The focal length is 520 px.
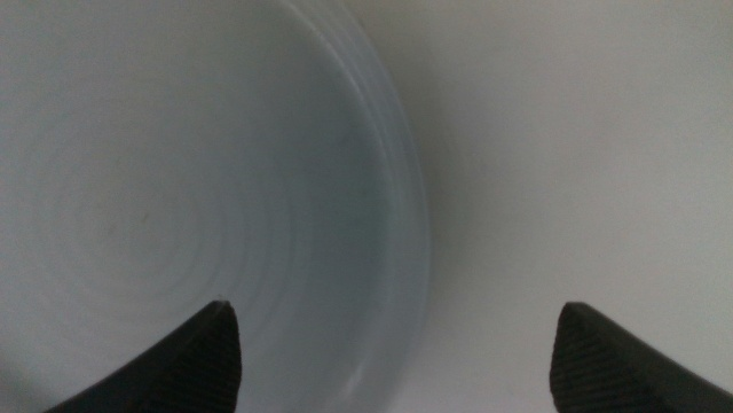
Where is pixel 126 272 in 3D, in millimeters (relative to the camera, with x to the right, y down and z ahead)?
(-82, 23, 178)

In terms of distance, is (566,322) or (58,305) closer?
(566,322)

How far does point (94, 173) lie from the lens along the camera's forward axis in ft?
0.560

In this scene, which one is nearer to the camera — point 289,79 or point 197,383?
point 197,383

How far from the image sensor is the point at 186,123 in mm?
165

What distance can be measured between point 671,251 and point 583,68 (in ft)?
0.206

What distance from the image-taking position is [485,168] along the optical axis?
16.1 cm

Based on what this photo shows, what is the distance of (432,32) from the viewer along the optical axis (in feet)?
0.508

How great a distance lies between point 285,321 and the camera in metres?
0.178

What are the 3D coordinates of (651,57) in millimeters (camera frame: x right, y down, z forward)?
(82, -42, 150)

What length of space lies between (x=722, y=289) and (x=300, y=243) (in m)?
0.133

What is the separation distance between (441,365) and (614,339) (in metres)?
0.088

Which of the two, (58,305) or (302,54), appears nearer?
(302,54)

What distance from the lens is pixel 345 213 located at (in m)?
0.168

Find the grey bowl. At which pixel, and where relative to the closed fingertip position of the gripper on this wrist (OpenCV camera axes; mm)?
(172, 207), offset (-71, -31, 52)

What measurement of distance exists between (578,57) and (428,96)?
44mm

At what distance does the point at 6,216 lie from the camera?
0.177 meters

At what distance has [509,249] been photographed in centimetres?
16.5
